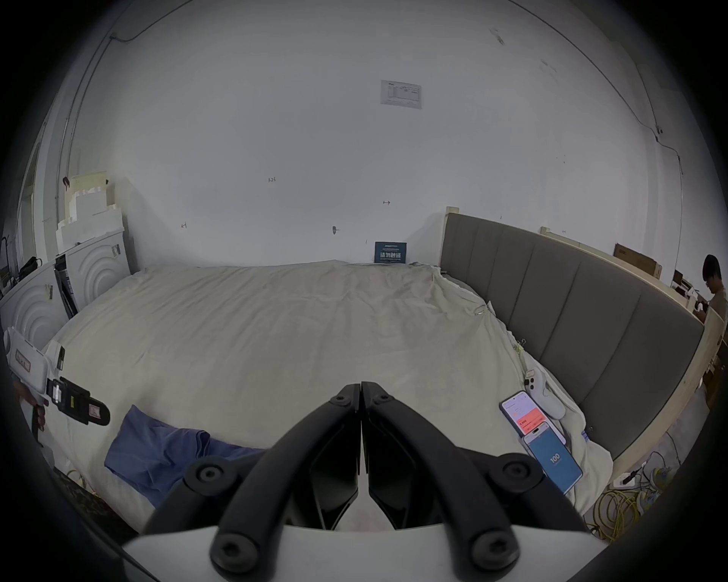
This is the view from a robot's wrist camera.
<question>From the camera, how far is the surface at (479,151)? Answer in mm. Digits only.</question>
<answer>953</answer>
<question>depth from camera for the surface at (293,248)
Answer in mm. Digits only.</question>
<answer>1133</answer>
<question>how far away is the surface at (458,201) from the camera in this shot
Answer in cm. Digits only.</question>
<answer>107.9</answer>
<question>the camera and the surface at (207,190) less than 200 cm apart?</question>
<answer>Yes</answer>
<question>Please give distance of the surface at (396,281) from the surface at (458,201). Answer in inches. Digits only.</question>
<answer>25.7</answer>
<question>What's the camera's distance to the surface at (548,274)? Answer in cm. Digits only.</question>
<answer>39.3</answer>
